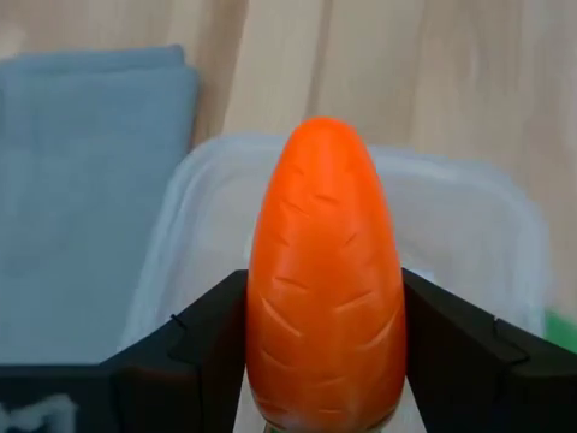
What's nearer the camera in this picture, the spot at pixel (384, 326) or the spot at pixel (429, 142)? The spot at pixel (384, 326).
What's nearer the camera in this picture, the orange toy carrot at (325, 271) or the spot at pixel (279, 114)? The orange toy carrot at (325, 271).
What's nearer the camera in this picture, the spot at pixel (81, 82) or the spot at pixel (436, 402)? The spot at pixel (436, 402).
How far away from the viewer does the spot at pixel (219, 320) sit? Approximately 73 millimetres.
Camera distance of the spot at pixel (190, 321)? Approximately 72 millimetres.
